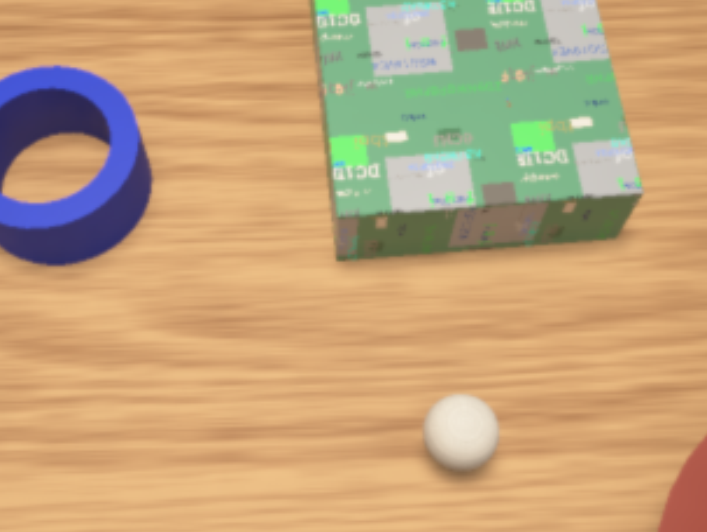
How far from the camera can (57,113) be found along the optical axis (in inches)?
22.98

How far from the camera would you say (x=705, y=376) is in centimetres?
54.8

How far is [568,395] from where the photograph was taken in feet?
1.773

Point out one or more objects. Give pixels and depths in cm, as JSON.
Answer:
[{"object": "box", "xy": [465, 82], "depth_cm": 55.9}, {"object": "ball", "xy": [460, 432], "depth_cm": 49.0}]

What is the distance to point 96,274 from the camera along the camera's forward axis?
0.564 meters

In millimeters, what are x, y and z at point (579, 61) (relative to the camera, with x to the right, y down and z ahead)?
(129, -117, 567)

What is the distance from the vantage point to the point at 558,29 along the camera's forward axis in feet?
1.893

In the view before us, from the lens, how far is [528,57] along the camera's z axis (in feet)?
1.863

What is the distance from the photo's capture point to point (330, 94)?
21.80 inches

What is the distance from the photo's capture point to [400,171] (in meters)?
0.533
